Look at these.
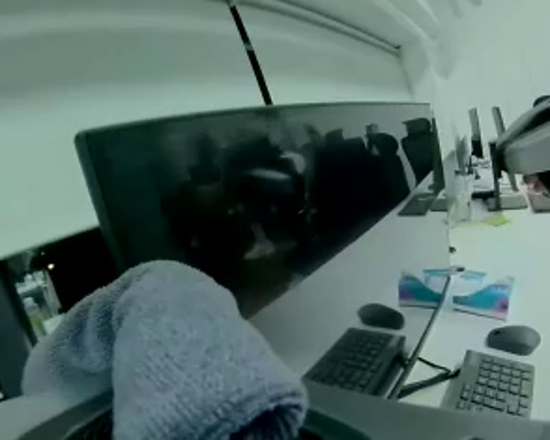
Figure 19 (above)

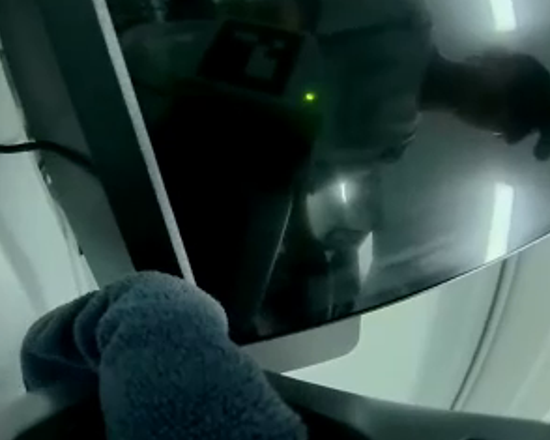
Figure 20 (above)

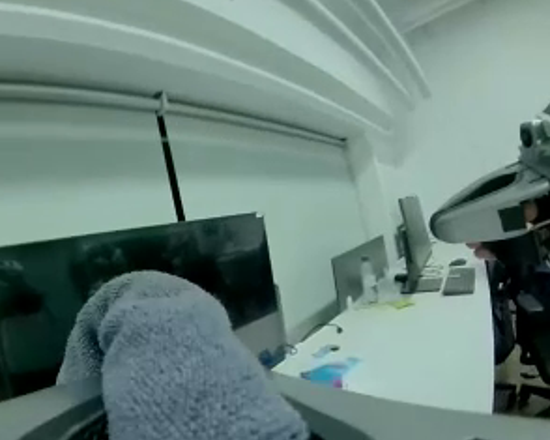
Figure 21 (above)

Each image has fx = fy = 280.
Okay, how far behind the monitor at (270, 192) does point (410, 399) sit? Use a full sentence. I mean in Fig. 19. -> Seen from the camera, point (410, 399) lies further off than the monitor at (270, 192) by about 29.0 cm.
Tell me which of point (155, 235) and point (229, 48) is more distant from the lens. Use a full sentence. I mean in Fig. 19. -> Given point (155, 235) and point (229, 48), the farther one from the lens is point (229, 48).
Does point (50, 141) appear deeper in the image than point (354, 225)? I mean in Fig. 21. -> No.
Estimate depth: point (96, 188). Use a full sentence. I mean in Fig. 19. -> Relative to the camera, point (96, 188) sits at a depth of 8.5 cm.
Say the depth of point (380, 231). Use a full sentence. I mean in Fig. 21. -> In camera coordinates, point (380, 231) has a depth of 229.9 cm.
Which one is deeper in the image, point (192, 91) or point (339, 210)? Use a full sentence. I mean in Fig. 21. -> Of point (339, 210) and point (192, 91), the more distant from the viewpoint is point (339, 210).
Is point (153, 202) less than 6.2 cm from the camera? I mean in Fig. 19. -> No.
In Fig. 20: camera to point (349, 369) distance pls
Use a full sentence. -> Point (349, 369) appears at a camera distance of 77.2 cm.
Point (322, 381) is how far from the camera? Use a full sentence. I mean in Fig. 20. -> In camera coordinates, point (322, 381) has a depth of 75.9 cm.
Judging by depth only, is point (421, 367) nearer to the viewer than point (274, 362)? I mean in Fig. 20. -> No.
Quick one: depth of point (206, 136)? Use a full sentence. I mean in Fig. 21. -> Looking through the camera, point (206, 136) is about 118.7 cm away.
